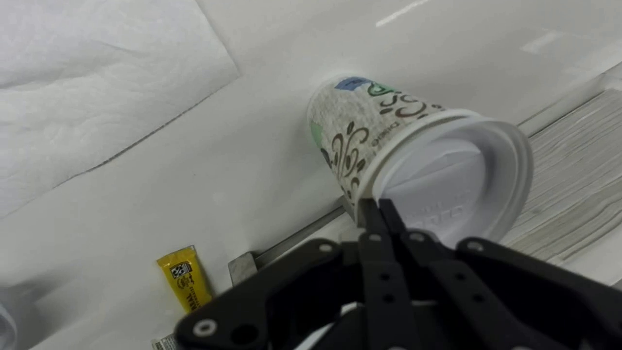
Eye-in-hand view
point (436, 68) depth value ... 29cm.
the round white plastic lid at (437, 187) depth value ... 18cm.
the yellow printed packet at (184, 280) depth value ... 30cm.
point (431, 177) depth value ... 18cm.
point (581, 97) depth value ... 37cm.
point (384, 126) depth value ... 18cm.
